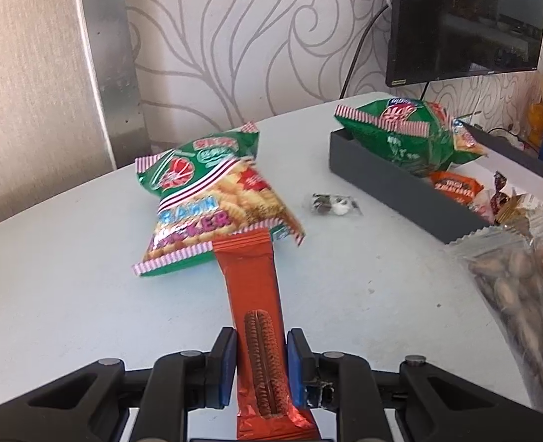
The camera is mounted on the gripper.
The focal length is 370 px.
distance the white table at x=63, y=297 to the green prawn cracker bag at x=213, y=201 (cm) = 13.8
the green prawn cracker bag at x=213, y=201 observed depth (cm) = 23.7
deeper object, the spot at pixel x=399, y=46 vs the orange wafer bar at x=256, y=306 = spot at pixel x=399, y=46
